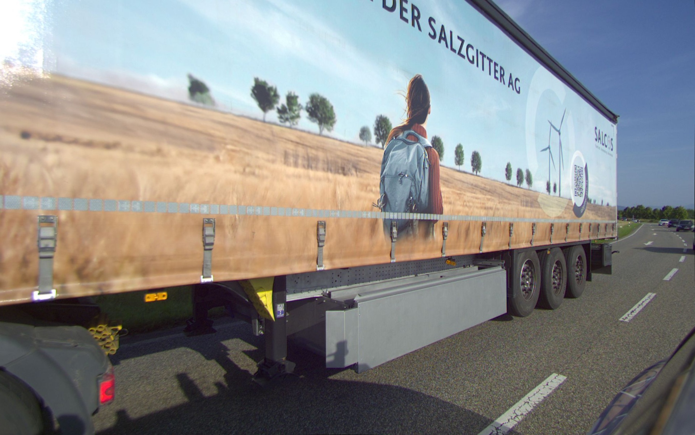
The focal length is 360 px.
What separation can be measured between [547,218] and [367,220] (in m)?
3.76

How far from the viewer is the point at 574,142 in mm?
6287

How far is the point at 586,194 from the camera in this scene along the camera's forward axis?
6.86 m

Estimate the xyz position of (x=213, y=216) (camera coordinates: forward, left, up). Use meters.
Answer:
(2.14, 0.77, -0.02)

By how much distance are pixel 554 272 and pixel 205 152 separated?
5.65 m

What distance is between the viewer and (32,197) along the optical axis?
1529 millimetres

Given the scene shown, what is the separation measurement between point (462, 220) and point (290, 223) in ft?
7.27

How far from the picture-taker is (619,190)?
8923 mm

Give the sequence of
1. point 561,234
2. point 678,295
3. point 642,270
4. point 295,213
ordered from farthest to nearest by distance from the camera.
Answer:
point 642,270 → point 678,295 → point 561,234 → point 295,213

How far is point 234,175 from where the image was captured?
2.43 meters

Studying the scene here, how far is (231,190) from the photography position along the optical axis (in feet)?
8.32

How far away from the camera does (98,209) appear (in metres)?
1.61

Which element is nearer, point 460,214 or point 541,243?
point 460,214

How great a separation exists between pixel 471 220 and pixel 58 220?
380 cm

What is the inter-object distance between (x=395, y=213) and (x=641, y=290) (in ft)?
24.8

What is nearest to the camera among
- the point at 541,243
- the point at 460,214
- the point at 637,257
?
the point at 460,214

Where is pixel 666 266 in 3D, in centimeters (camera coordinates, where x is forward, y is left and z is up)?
(1127, -1016, -161)

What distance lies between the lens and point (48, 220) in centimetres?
178

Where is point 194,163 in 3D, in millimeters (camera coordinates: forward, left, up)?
(2321, 956, 310)

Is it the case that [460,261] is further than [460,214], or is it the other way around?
[460,261]

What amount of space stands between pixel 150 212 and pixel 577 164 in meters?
7.19

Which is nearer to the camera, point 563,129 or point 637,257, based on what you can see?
point 563,129

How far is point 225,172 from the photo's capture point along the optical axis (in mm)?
2241
